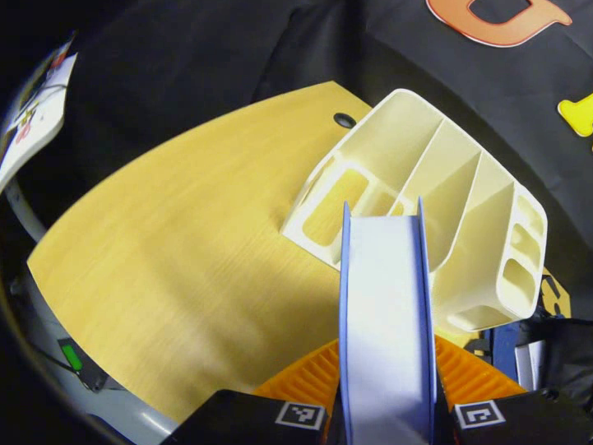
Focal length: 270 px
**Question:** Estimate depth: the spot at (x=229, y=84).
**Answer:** Around 67.2 cm

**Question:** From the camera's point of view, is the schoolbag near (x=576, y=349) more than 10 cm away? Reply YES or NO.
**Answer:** YES

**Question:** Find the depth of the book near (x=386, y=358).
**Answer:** Around 9.0 cm

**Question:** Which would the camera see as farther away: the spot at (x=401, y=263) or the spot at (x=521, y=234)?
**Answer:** The spot at (x=521, y=234)

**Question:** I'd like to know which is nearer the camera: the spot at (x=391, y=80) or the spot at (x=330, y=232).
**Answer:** The spot at (x=330, y=232)

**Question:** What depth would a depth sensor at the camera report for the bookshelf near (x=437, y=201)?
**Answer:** Around 34.2 cm

